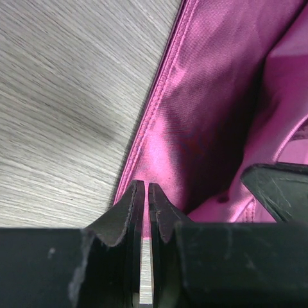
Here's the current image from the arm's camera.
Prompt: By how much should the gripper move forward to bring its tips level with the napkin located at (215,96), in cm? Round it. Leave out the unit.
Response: 7

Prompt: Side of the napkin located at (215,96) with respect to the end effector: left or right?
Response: right

